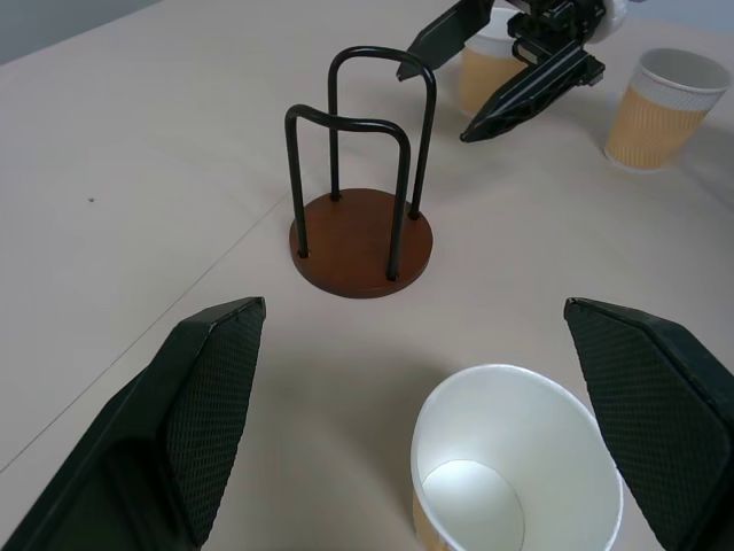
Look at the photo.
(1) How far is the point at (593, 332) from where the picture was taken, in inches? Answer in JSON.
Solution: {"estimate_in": 3.6}
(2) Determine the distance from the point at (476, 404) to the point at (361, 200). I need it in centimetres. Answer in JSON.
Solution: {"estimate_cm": 20.0}
